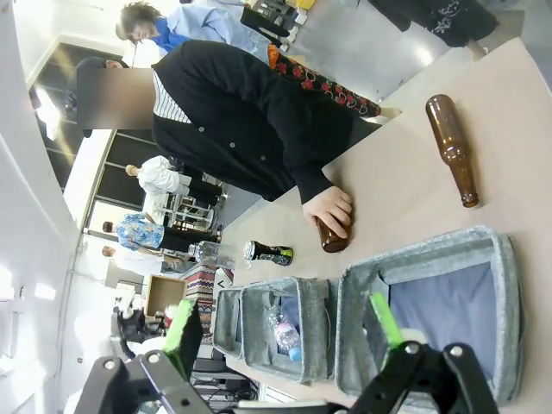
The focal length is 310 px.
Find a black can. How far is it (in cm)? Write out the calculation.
Position in the image: (267, 254)
Edge pixels: (245, 250), (292, 257)
Size in pixels = sqrt((292 - 245)^2 + (257 - 250)^2) = 48 px
True size ≈ 13.3 cm
Distance = focal length * true size / size in pixels = 310 * 13.3 / 48 = 85.9 cm
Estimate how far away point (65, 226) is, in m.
4.193
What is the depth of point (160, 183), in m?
3.959
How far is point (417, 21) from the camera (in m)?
0.960
